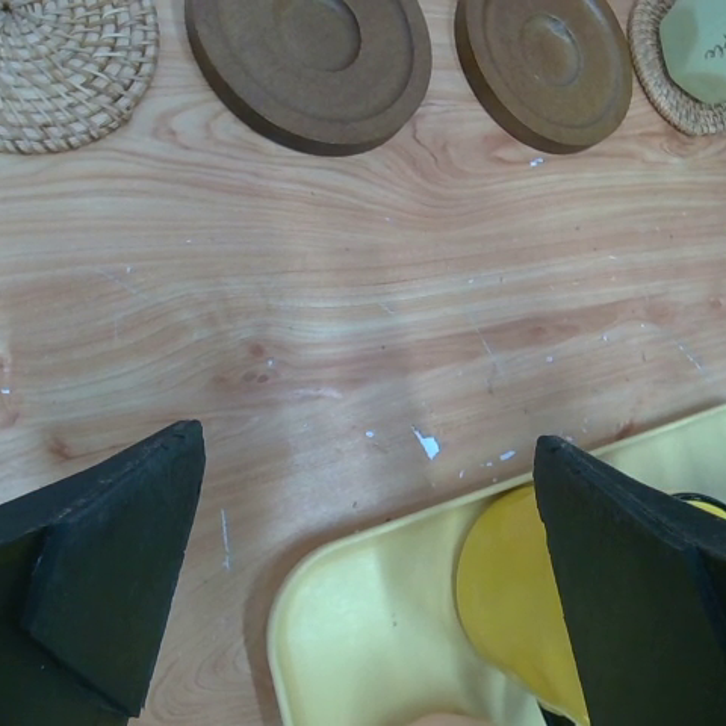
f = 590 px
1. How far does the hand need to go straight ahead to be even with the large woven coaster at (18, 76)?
Around 5.0 inches
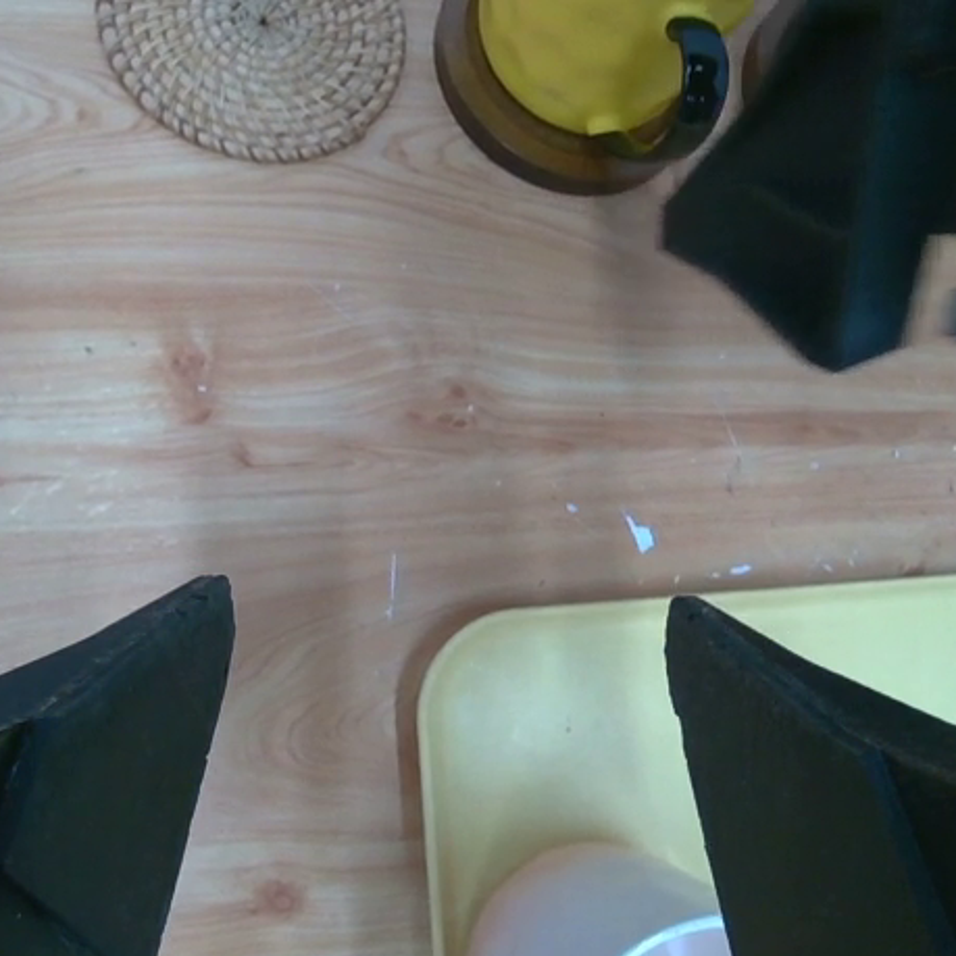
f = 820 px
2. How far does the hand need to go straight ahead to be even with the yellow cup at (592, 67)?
Around 7.9 inches
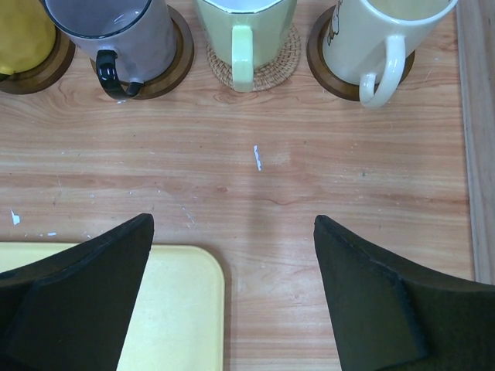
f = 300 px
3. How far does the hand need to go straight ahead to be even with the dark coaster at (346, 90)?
Around 7.4 inches
